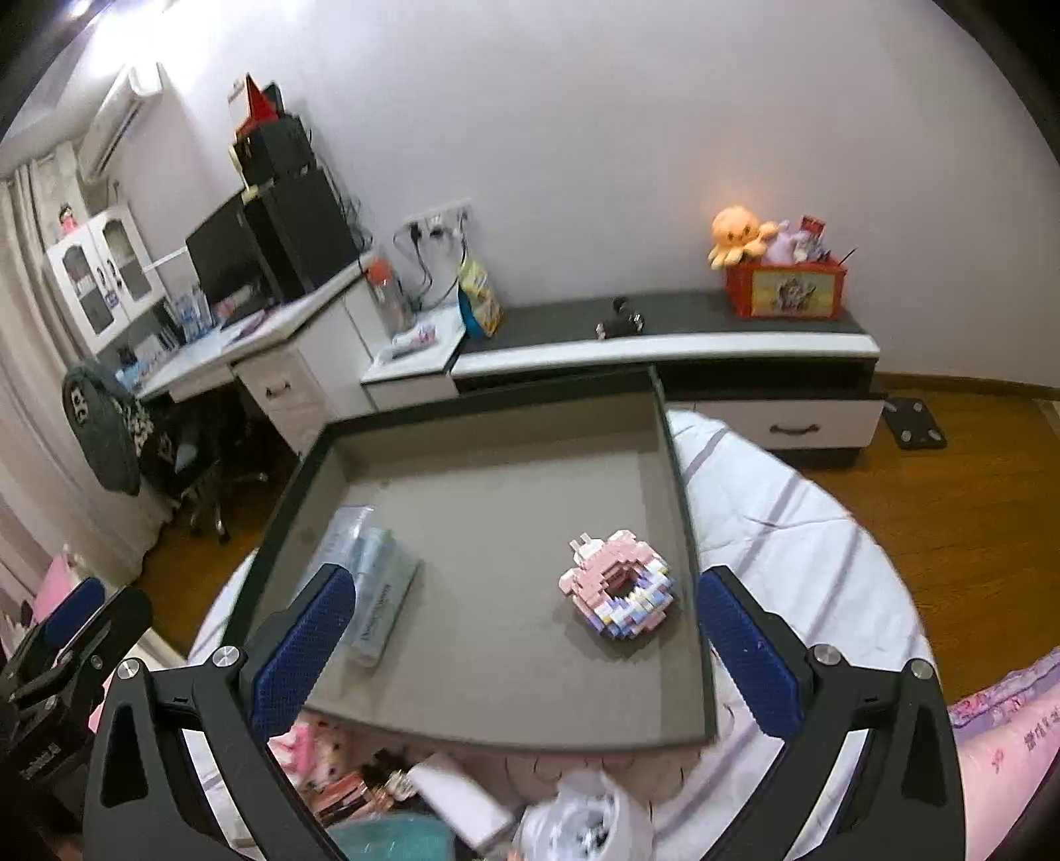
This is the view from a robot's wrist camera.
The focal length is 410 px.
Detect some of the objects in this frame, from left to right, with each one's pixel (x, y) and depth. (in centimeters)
black computer monitor: [221, 250]; 110.8 cm
black office chair: [227, 429]; 147.2 cm
black computer tower: [302, 236]; 95.5 cm
yellow snack bag: [480, 308]; 116.3 cm
gray tray: [491, 490]; 30.7 cm
pink block ring toy: [619, 585]; 20.6 cm
orange octopus plush: [737, 232]; 82.8 cm
red box: [809, 291]; 83.0 cm

